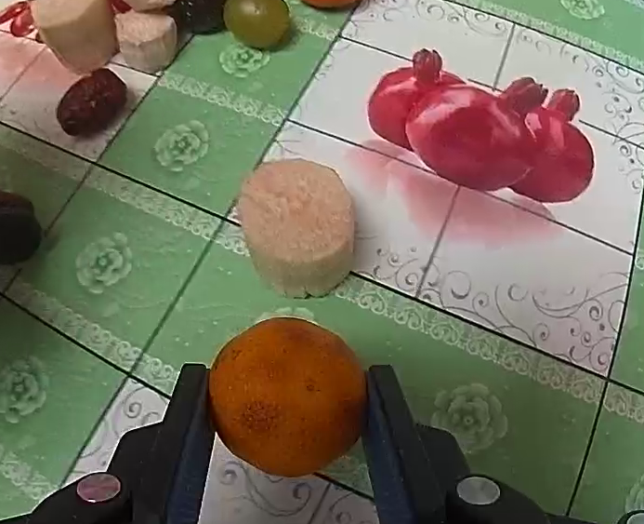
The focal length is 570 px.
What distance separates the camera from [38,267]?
180 mm

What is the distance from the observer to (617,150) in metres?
0.197

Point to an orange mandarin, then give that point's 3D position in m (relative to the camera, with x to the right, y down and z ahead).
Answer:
(288, 407), at (-0.006, 0.025, 0.098)

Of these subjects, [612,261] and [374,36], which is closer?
[612,261]

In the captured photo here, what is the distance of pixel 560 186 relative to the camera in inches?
7.49

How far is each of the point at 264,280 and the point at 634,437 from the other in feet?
0.413

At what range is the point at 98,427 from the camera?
156 mm

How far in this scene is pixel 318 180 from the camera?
162 mm

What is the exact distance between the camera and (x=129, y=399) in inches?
6.32

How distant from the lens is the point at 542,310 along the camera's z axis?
171mm

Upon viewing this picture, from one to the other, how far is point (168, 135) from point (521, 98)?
0.137m

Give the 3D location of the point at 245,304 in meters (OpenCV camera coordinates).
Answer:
(-0.023, 0.013, 0.174)

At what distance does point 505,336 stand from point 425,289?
0.095ft

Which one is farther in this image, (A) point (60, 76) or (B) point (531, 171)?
(A) point (60, 76)

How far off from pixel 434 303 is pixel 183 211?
0.088m

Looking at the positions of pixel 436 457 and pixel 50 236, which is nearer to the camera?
pixel 436 457

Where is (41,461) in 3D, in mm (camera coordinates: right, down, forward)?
(-83, 61, 150)

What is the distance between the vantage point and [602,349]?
0.164 meters
